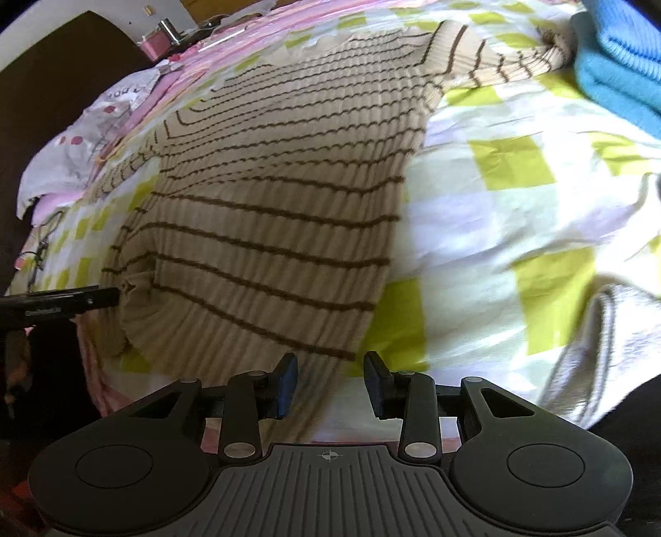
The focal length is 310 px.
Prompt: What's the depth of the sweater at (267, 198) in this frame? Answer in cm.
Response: About 24 centimeters.

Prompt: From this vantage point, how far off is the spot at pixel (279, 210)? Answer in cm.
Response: About 23 centimeters.

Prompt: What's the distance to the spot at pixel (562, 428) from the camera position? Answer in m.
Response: About 0.05 meters.

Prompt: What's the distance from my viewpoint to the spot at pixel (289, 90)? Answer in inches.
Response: About 13 inches.

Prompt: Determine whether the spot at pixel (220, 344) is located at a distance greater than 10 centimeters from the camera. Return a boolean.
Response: True

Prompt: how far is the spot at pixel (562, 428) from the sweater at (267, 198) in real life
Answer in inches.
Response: About 9 inches.

